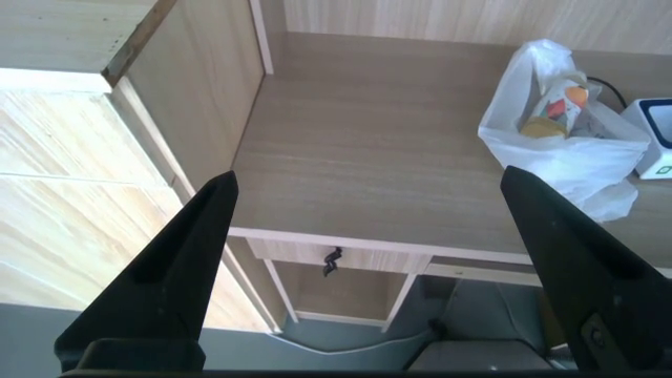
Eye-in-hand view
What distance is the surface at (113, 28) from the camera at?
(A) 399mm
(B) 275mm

B

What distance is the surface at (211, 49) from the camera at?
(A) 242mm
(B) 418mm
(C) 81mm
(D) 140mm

B

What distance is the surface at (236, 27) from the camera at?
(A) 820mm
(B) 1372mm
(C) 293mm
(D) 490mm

D

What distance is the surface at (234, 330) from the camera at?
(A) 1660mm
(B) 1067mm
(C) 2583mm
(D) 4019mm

B

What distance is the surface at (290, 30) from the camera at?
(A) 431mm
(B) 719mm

B

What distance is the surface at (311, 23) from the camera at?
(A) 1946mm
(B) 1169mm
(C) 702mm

C

